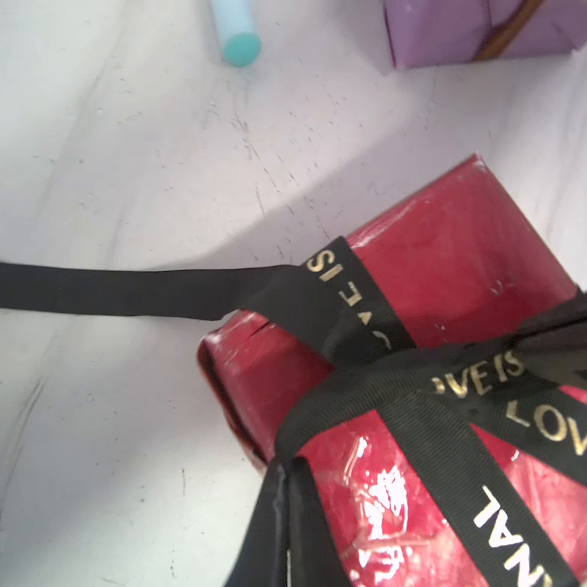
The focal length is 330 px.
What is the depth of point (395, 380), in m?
0.101
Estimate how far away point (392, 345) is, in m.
0.118
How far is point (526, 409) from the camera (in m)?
0.113
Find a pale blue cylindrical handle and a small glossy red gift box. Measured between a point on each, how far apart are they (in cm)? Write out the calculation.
Pale blue cylindrical handle: at (239, 41), depth ≈ 20.5 cm
Small glossy red gift box: at (458, 261), depth ≈ 12.6 cm
Difference across the image ≈ 16.5 cm
Depth difference = 20.5 − 12.6 = 7.9 cm
Distance = √(difference across the image² + depth difference²) = √(16.5² + 7.9²) = 18.3 cm
